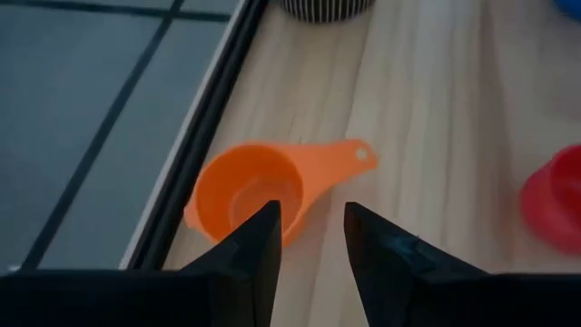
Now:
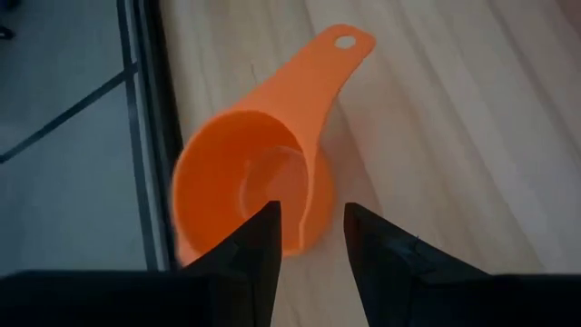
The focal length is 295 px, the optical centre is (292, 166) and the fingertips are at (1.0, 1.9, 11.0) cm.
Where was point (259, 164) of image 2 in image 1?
[261, 184]
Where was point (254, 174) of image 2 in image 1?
[254, 188]
